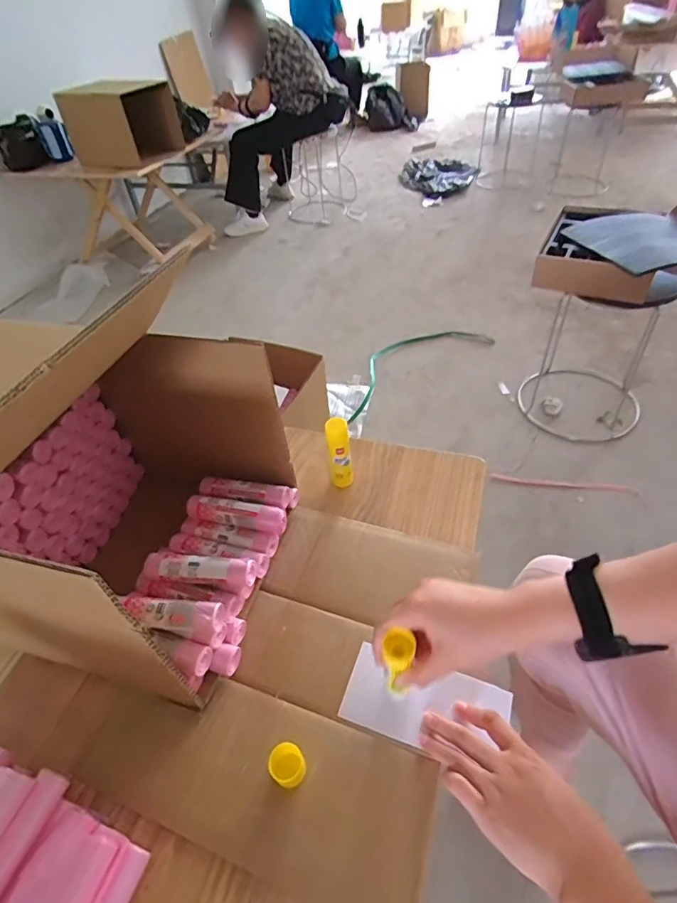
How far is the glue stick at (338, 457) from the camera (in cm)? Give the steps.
Opposite edges: (334, 417), (344, 489)
Actual size ≈ 10.2 cm
Apparent size = sqrt((344 - 334)^2 + (489 - 417)^2) = 73 px
Focal length ≈ 480 px
Depth = focal length * actual size / apparent size = 480 * 10.2 / 73 = 67.1 cm
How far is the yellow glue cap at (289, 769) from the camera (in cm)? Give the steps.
Opposite edges: (286, 741), (286, 790)
Actual size ≈ 4.5 cm
Apparent size = 790 - 741 = 49 px
Depth = focal length * actual size / apparent size = 480 * 4.5 / 49 = 44.1 cm
